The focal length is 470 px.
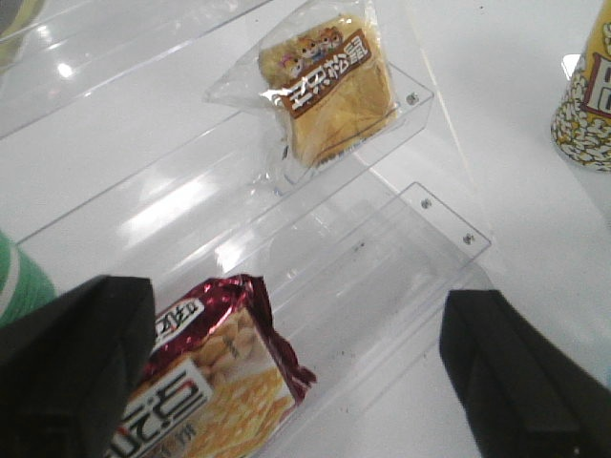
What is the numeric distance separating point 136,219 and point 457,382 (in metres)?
0.374

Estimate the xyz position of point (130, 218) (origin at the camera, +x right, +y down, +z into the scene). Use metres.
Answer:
(-0.159, 0.010, 0.424)

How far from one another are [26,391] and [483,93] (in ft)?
1.650

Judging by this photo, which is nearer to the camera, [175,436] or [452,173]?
[175,436]

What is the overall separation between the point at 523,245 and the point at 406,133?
15.2 centimetres

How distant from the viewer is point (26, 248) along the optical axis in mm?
411

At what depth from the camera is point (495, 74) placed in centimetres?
50.7

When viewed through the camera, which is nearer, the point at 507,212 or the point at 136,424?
the point at 136,424

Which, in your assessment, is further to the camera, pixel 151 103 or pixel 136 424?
pixel 151 103

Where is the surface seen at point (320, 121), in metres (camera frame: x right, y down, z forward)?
(0.008, -0.052, 0.281)

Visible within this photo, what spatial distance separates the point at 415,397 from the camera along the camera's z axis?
33.0cm

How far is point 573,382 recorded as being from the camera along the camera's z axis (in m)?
0.077

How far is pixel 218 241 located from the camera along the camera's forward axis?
0.406m

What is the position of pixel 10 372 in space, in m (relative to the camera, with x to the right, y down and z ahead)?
(-0.044, 0.025, 0.071)

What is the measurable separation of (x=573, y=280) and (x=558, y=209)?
0.068m

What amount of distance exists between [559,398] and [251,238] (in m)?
0.344

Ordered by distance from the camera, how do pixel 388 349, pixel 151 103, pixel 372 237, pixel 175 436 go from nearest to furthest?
pixel 175 436 → pixel 388 349 → pixel 372 237 → pixel 151 103

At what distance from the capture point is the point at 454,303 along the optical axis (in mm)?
101

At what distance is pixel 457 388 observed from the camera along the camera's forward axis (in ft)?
0.329

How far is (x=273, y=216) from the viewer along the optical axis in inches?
16.50

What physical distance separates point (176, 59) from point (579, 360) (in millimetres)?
495

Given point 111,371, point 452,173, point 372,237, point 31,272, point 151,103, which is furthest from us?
point 151,103

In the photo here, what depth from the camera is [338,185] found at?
43.5 cm
